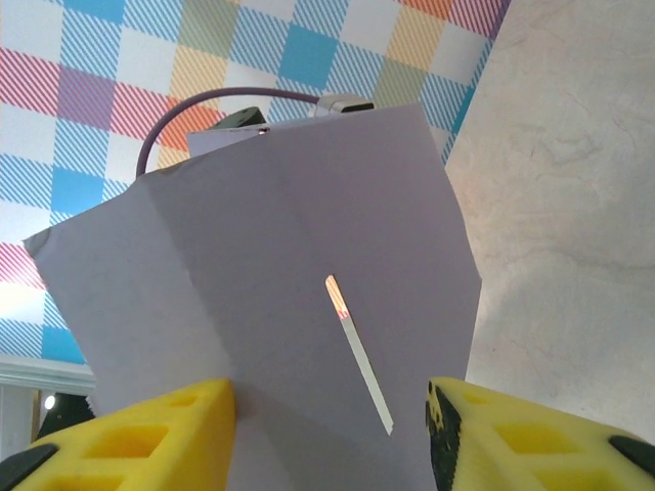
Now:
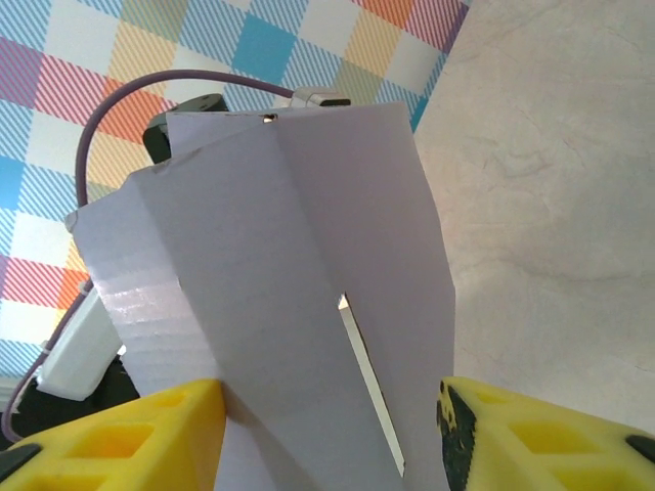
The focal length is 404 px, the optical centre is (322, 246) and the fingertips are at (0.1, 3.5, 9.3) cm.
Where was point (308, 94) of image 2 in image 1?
[330, 102]
